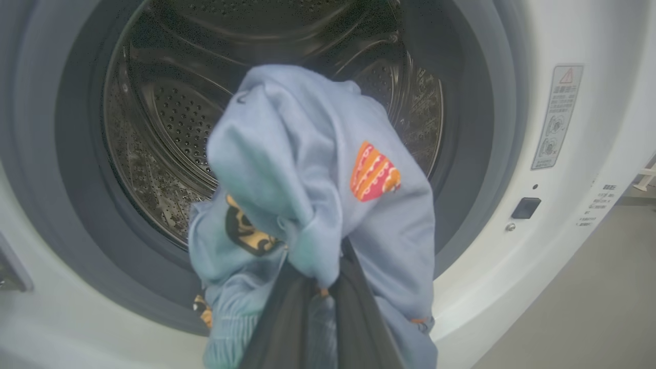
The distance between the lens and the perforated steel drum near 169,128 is 395 millimetres.
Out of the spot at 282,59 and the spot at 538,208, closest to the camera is the spot at 538,208.
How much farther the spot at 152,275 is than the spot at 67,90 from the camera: 81 millimetres.
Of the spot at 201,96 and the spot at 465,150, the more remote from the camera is the spot at 201,96.
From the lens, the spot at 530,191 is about 202 millimetres away.
